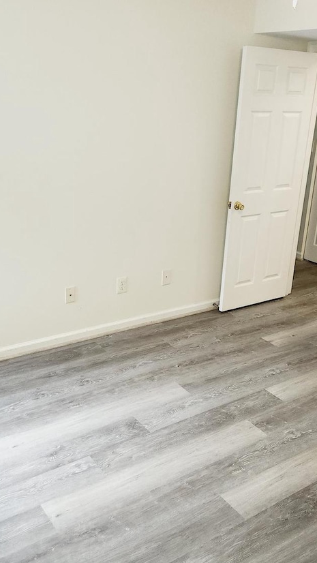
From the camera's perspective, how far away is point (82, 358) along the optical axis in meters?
3.48

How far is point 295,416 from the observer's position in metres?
2.94

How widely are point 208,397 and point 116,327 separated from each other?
1.05 m

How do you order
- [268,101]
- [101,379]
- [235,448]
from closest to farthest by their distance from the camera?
[235,448] → [101,379] → [268,101]

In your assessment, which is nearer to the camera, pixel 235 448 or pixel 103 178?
pixel 235 448

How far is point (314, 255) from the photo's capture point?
5726 millimetres

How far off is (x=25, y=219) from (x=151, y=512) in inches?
72.8

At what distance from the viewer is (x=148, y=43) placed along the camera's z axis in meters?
3.37

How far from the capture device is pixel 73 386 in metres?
3.15

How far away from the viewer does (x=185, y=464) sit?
2.53 metres

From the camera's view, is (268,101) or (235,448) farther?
(268,101)

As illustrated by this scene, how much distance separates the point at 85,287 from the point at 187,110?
141cm

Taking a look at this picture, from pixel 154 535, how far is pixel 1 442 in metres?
0.95

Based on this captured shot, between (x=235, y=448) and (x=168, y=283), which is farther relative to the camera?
(x=168, y=283)

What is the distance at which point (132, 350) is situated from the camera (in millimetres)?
3614

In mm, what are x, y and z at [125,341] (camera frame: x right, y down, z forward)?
(-234, 425, 3733)

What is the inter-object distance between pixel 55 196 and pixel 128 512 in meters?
1.92

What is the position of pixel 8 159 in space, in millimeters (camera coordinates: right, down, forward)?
(-857, -699, 3074)

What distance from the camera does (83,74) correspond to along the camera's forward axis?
3185 millimetres

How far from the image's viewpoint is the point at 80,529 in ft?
7.02

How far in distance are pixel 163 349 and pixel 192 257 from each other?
84 centimetres

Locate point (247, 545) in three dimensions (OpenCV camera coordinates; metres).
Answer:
(0.36, 1.05, 2.09)

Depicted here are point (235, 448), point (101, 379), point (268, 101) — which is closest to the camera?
point (235, 448)
